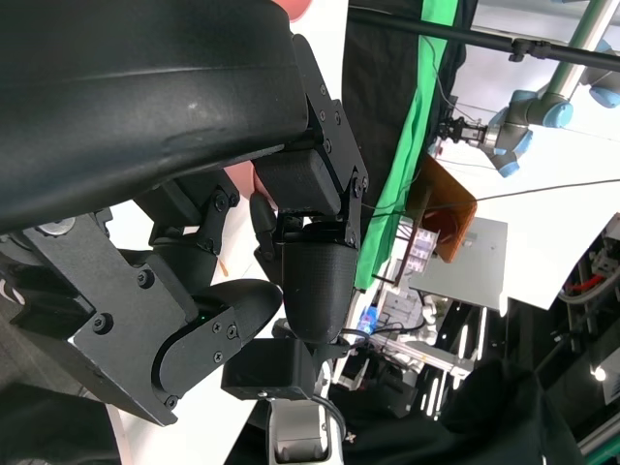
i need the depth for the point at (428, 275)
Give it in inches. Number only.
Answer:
62.6
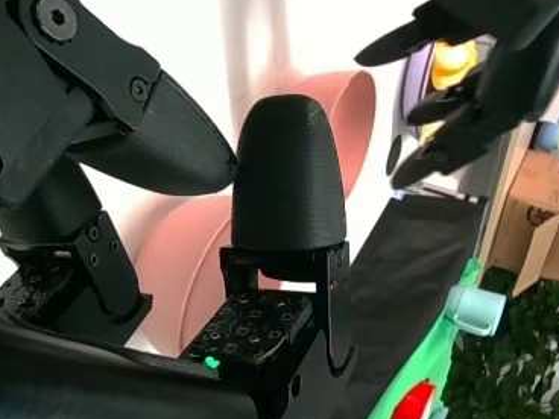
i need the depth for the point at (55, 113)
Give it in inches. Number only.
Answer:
3.4
